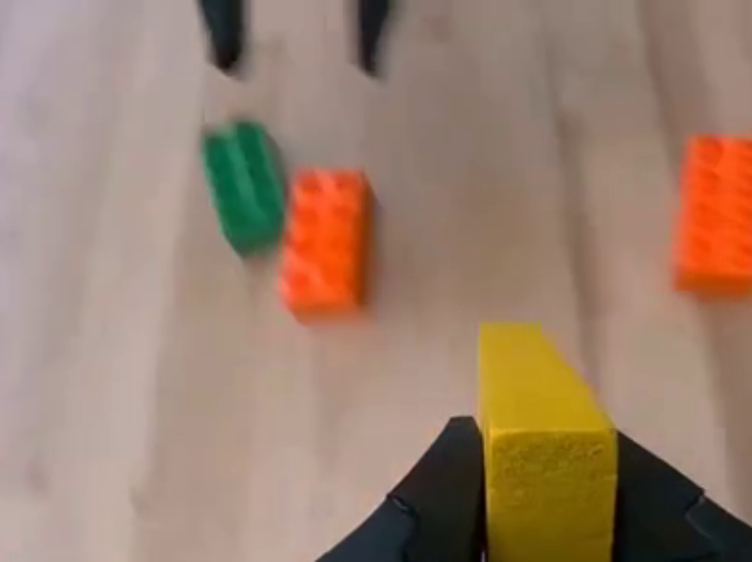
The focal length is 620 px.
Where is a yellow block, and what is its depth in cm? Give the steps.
Pixel: (546, 469)
Edges: (485, 474), (617, 474)
Apparent size = 617 - 485 = 132 px
Actual size ≈ 1.6 cm
Distance from the camera = focal length · actual size / apparent size = 620 · 1.6 / 132 = 7.5 cm
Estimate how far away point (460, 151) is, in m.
0.30
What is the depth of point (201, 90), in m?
0.34
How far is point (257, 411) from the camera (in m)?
0.26
